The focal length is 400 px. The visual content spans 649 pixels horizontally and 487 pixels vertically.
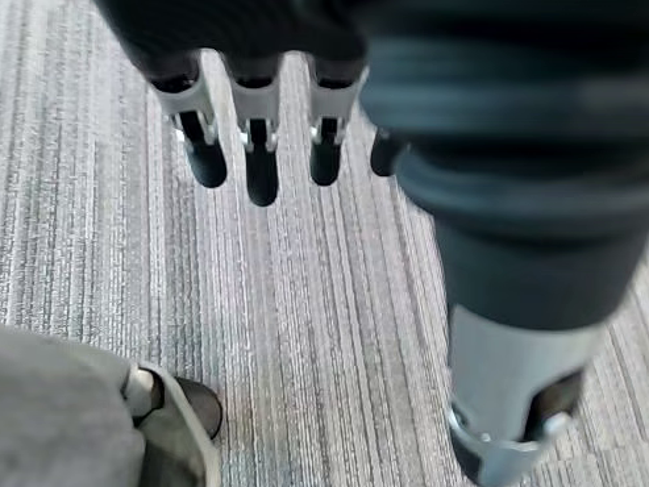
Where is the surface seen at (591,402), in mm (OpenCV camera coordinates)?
(330, 196, 500)

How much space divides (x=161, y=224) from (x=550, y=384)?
0.404m

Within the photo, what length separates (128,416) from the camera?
0.323ft

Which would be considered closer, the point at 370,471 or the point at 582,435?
the point at 370,471

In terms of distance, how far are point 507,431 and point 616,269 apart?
1.32 inches

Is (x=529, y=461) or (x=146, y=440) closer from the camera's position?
(x=529, y=461)

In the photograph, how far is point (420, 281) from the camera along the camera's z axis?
19.07 inches

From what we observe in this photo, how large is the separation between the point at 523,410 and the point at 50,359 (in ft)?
0.306

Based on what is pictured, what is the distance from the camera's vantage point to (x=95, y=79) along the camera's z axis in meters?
0.443

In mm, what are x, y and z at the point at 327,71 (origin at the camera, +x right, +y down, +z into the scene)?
(1, -49, 119)

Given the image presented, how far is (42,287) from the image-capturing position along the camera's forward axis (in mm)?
353

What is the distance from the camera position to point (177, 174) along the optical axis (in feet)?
1.424

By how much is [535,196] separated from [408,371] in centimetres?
42.2

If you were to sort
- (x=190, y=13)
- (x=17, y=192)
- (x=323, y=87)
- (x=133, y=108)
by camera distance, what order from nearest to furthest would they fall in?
(x=190, y=13), (x=323, y=87), (x=17, y=192), (x=133, y=108)

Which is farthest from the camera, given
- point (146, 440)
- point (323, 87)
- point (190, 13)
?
point (323, 87)

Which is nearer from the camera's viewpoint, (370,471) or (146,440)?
(146,440)

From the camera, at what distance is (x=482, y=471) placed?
75 mm

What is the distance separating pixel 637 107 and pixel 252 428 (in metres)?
0.387

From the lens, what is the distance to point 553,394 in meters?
0.063

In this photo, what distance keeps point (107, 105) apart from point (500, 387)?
49.0 centimetres

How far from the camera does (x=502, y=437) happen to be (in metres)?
0.068

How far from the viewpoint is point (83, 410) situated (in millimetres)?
86

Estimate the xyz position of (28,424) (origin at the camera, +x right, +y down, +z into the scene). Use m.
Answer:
(-0.057, 0.035, 0.072)
